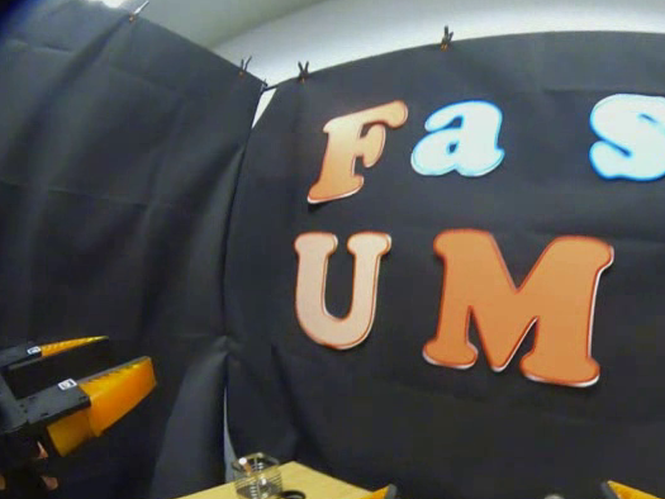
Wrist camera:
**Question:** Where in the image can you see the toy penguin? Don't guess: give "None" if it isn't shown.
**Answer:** None

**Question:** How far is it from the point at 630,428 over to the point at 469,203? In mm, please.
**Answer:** A string stretched from the point at 630,428 to the point at 469,203 would measure 600 millimeters.

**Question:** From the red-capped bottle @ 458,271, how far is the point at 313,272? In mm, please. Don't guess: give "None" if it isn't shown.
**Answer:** None

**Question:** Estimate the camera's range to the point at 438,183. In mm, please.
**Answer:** Looking through the camera, the point at 438,183 is about 844 millimeters away.

